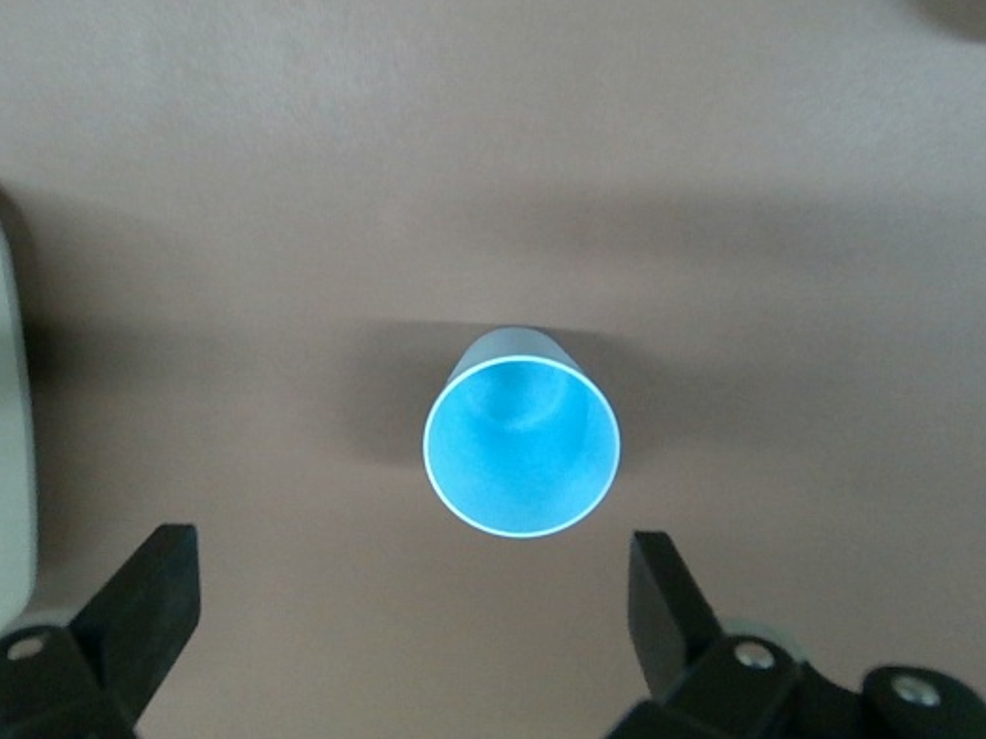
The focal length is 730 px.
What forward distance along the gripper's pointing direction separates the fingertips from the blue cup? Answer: 19.2 cm.
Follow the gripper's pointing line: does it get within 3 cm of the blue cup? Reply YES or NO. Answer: NO.
